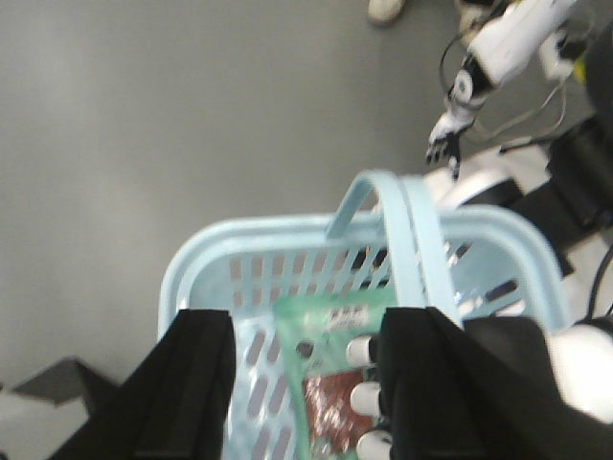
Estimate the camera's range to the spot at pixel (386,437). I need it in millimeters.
I'd say 340 millimeters.

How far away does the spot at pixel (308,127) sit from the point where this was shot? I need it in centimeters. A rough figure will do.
Looks like 146 centimeters.

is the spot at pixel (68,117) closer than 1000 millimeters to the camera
no

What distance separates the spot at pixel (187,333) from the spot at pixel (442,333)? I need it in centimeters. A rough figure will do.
They're about 6 centimeters apart.

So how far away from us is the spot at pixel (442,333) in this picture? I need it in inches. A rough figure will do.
I'd estimate 4 inches.

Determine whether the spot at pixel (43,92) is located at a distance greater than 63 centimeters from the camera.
yes

